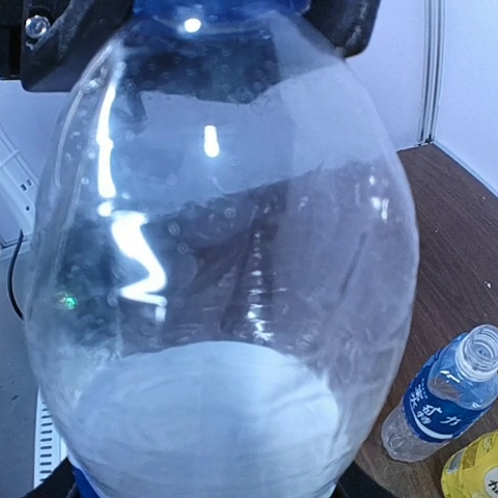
(1) Hey, if someone wanted to slide the bottle @ (454, 389) so it lines up with the gripper, would they push it right or left in the photo?
Solution: Left.
(2) Along the horizontal axis, is the end effector left of the blue label @ (436, 419)?
Solution: Yes.
